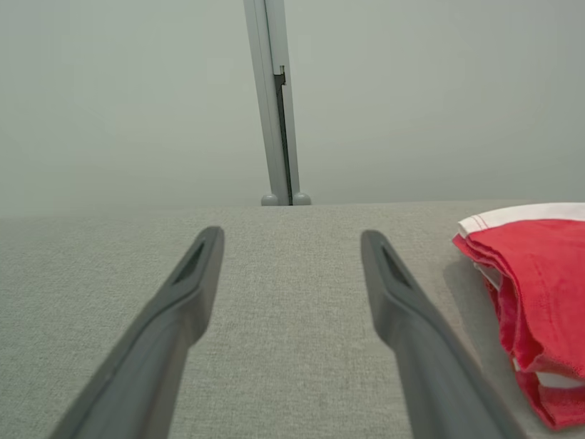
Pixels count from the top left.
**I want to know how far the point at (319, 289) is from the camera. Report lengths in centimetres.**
30.1 centimetres

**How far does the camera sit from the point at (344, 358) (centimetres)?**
23.9 centimetres

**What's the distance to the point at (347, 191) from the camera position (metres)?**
0.737 metres

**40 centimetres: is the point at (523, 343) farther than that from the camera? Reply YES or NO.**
NO

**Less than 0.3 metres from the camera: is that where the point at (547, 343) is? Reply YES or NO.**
YES

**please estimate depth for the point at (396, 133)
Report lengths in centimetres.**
66.1 centimetres

